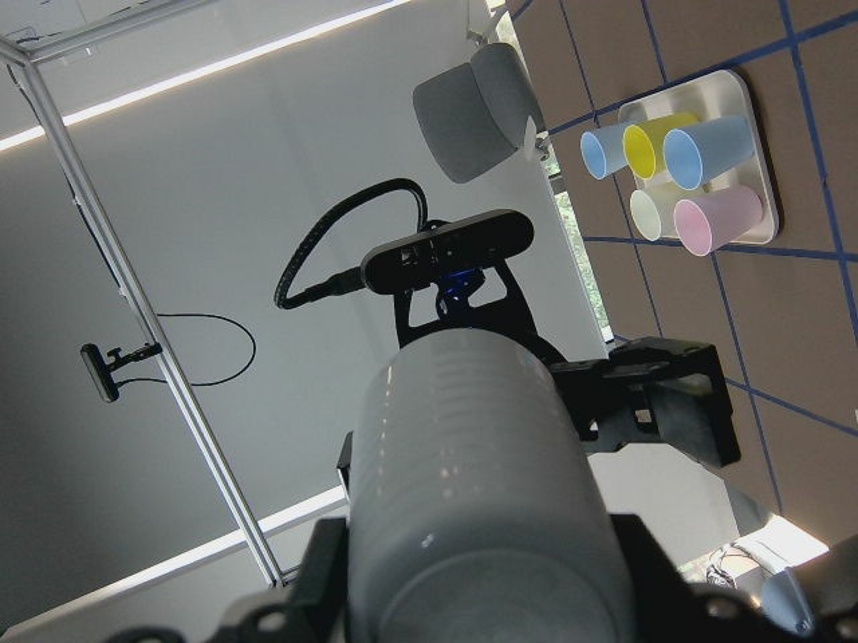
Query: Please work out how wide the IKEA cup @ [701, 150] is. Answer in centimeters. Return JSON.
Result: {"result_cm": 6.3}
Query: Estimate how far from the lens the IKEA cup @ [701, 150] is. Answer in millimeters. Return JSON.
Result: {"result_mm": 717}
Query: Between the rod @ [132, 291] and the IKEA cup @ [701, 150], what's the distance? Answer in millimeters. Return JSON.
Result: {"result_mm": 1055}
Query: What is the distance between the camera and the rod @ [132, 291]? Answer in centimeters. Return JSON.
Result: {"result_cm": 123.9}
